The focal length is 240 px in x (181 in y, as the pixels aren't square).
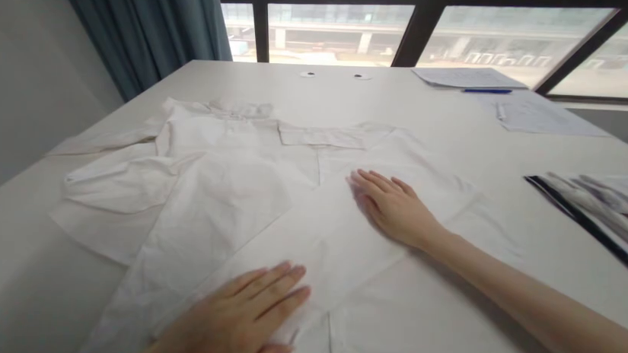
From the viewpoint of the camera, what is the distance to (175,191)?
1.204 ft

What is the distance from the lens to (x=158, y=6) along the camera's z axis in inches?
31.95

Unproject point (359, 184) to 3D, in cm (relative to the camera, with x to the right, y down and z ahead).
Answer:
(7.1, 1.3, 41.6)

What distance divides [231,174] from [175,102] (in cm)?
36.2

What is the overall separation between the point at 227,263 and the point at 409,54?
1481 millimetres

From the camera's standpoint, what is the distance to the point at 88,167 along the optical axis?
1.100 ft

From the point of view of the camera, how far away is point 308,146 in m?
0.497

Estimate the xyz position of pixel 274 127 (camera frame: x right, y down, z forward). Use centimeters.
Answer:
(-9.2, -15.1, 53.1)

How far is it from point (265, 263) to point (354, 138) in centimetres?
36.6

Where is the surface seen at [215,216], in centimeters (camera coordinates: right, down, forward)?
(-14.7, 7.7, 35.3)

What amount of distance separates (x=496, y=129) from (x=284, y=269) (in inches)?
24.94

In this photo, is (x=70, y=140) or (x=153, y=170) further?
(x=70, y=140)

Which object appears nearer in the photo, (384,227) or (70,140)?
(384,227)

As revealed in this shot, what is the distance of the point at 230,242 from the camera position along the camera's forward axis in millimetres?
333

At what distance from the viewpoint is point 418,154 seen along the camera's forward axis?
0.516 metres

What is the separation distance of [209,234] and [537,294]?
14.27 inches

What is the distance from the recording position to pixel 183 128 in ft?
1.411

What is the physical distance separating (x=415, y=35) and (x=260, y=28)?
2.559 feet

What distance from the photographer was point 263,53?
3.974ft

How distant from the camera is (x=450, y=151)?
536 mm
